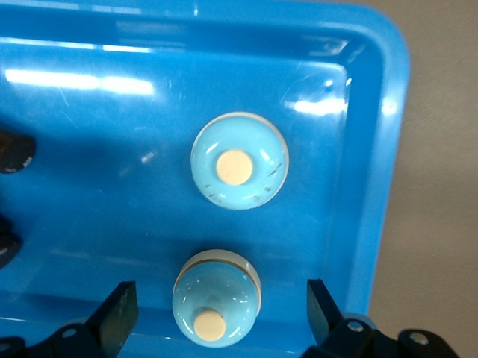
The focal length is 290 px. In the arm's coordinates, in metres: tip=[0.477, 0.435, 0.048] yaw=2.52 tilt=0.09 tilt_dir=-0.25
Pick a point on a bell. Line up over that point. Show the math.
Bell: pixel (216, 299)
Where the gripper would land: (229, 256)
Error right in the picture ~ -0.006 m
Error up in the picture ~ -0.018 m
Picture right, in the arm's axes = (cos(yaw), sin(yaw)) = (cos(2.52), sin(2.52)) = (-0.813, 0.582)
Picture up, in the arm's axes = (-sin(yaw), cos(yaw)) = (-0.582, -0.813)
Move = error right * picture right + error up * picture up = -0.006 * (-0.813, 0.582) + (-0.018) * (-0.582, -0.813) = (0.015, 0.011) m
Target = tip + move = (0.477, 0.435) + (0.015, 0.011) = (0.492, 0.446) m
Length of the move = sqrt(0.015**2 + 0.011**2) = 0.019 m
Lined up already (within 0.02 m)? 0.019 < 0.02, so yes
